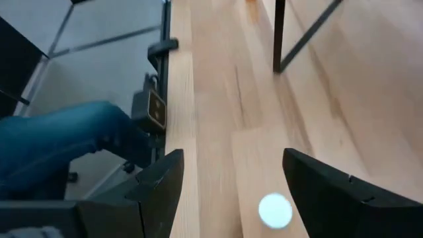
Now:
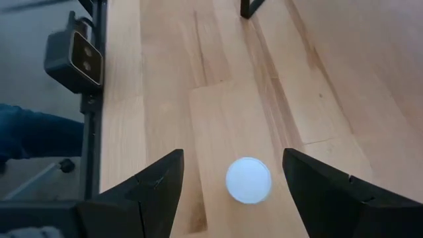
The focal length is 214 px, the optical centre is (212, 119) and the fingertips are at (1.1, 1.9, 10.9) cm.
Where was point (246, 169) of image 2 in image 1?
[274, 202]
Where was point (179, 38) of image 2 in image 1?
[223, 89]
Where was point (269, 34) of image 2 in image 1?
[297, 87]
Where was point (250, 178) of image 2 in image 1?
[276, 209]
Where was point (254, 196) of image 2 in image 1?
[279, 222]
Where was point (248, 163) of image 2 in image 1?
[276, 198]
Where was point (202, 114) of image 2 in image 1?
[241, 154]
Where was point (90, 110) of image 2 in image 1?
[156, 147]
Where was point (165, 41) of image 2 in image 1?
[212, 93]
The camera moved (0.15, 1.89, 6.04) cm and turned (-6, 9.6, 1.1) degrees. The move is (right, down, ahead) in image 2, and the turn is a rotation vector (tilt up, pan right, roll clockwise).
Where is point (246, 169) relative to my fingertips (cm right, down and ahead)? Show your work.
In image 1: (274, 202)
Lens distortion: small, but there's too little parallax to triangulate reliably
Depth ≈ 12.4 cm
Right of the camera = (x - centre x) * depth / focal length = (246 - 212) * 12.4 / 214 = 2.0 cm
Down from the camera = (y - centre y) * depth / focal length = (169 - 119) * 12.4 / 214 = 2.9 cm
From the fingertips = (right, down, depth) - fingertips = (2.0, 2.9, 12.4) - (1.1, 1.9, 10.9) = (0.9, 1.0, 1.5) cm
Between the fingers? maybe
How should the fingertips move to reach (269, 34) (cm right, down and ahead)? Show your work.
In image 1: (297, 87)
Lens distortion: small
Without the rotation = (297, 87) rotated by (6, -9.6, -1.1) degrees = (258, 65)
Shift in y = 65 - 34 = 31 px
Pixels from centre = 65 - 119 = -54 px
Depth = (focal length * move down - pixels from centre * move ahead) / shift = (214 * 1.89 - (-54) * 6.04) / 31 = (404.46 - (-326.16)) / 31 = 730.62 / 31 = 23.6 cm
Right of the camera ≈ 6.4 cm
Down from the camera ≈ -9.5 cm
From the fingertips = (right, down, depth) - fingertips = (6.4, -9.5, 23.6) - (1.1, 1.9, 10.9) = (5.3, -11.4, 12.7) cm
Between the fingers? no
